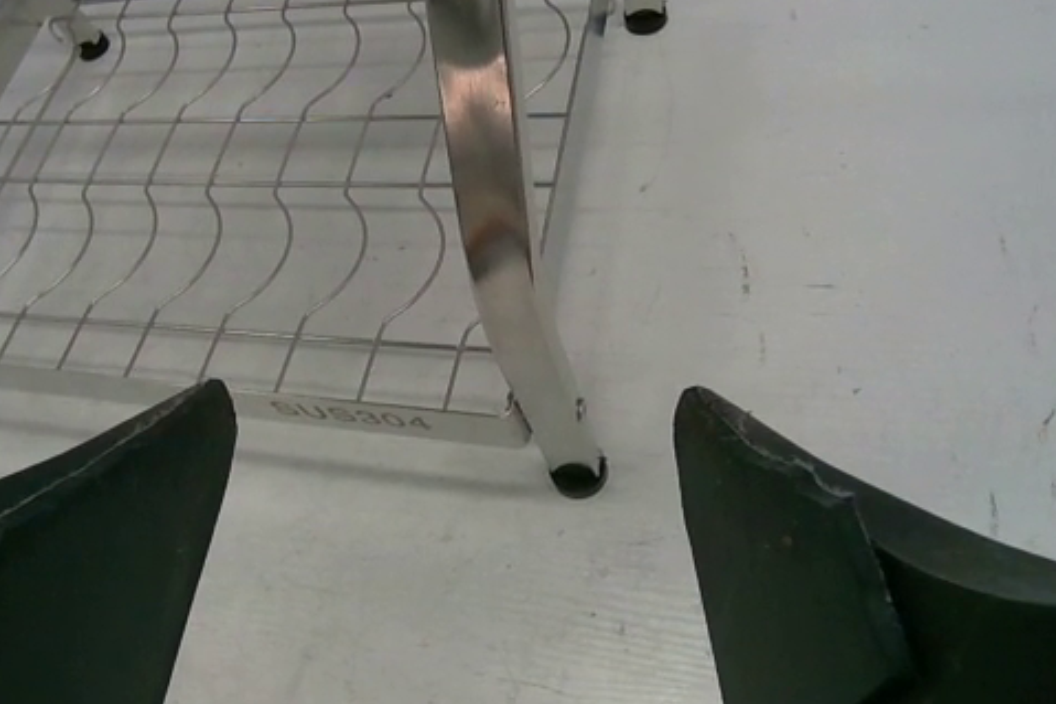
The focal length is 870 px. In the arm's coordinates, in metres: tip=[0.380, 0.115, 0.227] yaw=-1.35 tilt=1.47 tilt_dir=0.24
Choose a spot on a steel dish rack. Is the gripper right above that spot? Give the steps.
Steel dish rack: pixel (263, 155)
Where the gripper would land: (616, 657)
Offset right in the image ~ -0.180 m
Offset up in the image ~ 0.280 m
Image right, in the arm's axes = (cos(yaw), sin(yaw)) = (cos(-1.35), sin(-1.35)) = (0.219, -0.976)
Image up, in the arm's axes = (-sin(yaw), cos(yaw)) = (0.976, 0.219)
Move = offset right * image right + offset up * image up = -0.180 * (0.219, -0.976) + 0.280 * (0.976, 0.219) = (0.234, 0.237) m
Goal = tip + move = (0.380, 0.115) + (0.234, 0.237) = (0.614, 0.352) m
Length of the move = sqrt(0.234**2 + 0.237**2) = 0.333 m
Lined up (within 0.02 m)? 0.333 >= 0.02, so no
